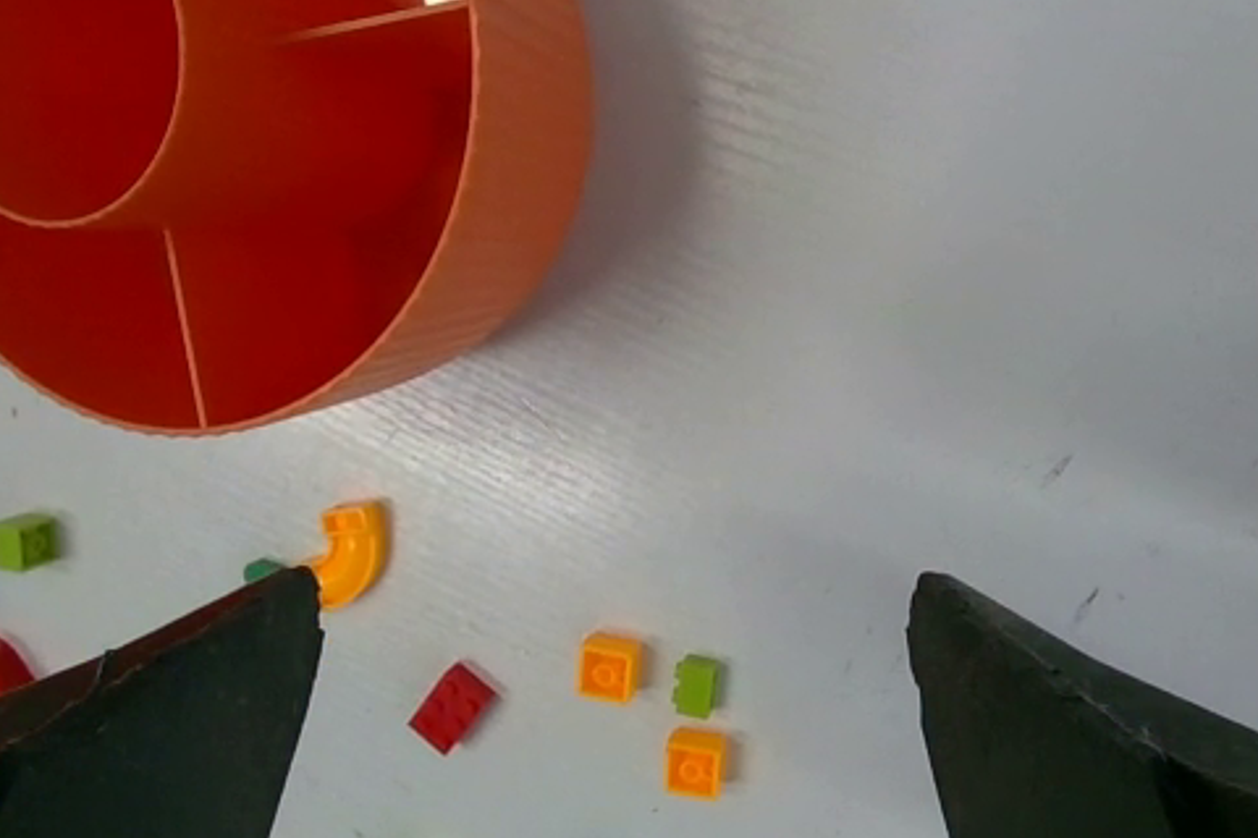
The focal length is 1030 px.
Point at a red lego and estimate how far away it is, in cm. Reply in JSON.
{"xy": [459, 695], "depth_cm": 31.3}
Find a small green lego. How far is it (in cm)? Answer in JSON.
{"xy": [24, 543], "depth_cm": 34.3}
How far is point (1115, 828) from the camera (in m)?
0.083
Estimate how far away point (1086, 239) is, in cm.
24.9
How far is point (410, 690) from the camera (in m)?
0.327
